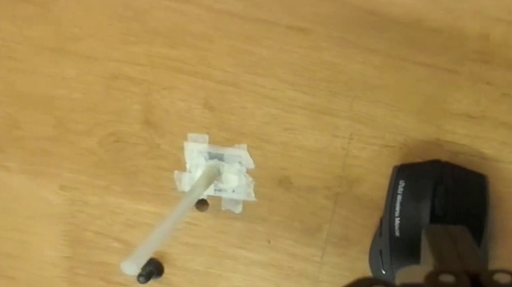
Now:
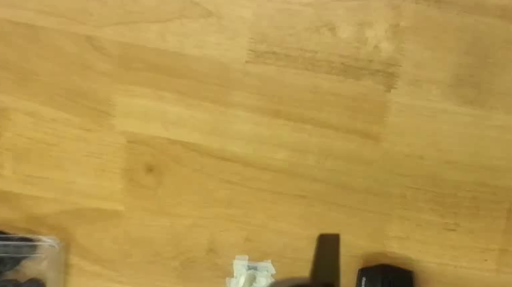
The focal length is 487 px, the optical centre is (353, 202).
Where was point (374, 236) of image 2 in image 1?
[424, 111]
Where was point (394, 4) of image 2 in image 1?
out of view
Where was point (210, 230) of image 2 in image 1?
[145, 88]
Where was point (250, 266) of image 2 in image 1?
[211, 153]
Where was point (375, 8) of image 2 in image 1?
out of view
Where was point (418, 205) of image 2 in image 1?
[510, 57]
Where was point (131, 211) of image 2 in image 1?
[11, 45]
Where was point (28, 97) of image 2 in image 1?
out of view
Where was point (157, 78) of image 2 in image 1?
out of view
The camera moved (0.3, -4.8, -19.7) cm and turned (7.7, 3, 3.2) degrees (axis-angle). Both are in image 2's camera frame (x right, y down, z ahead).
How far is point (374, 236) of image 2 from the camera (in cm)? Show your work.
In image 1: (424, 111)
Lens distortion: small
Corrected for the turn = (424, 111) rotated by (-7.7, -3, -3.2) degrees = (394, 175)
Parallax in y = 175 - 236 = -61 px
Pixels from centre = 175 - 202 = -27 px
Depth = (focal length * move down - pixels from centre * move ahead) / parallax = (487 * (-4.8) - (-27) * (-19.7)) / (-61) = (-2337.6 - 531.9) / (-61) = -2869.5 / (-61) = 47.0 cm
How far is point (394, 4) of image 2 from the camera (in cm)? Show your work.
In image 1: out of view, so can't triangulate
Depth by eye: about 42.0 cm
